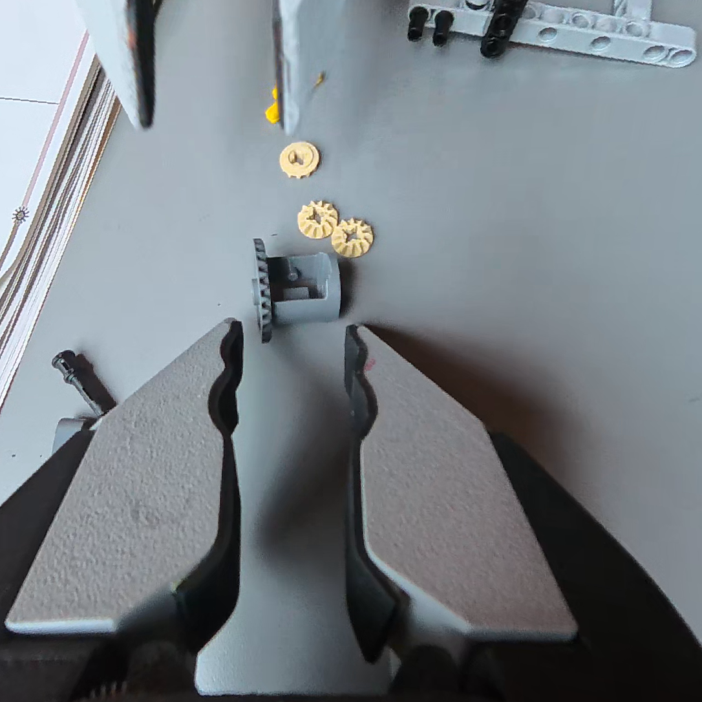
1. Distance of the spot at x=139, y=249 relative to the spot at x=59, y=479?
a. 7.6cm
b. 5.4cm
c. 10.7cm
c
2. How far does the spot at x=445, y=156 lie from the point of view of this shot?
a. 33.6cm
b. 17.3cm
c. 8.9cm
b
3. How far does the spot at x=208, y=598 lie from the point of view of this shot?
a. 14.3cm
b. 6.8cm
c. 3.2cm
b
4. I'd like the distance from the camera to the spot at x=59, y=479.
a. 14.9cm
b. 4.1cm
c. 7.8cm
c
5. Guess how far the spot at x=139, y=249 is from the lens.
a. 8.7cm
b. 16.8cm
b
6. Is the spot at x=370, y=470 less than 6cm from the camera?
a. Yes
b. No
b
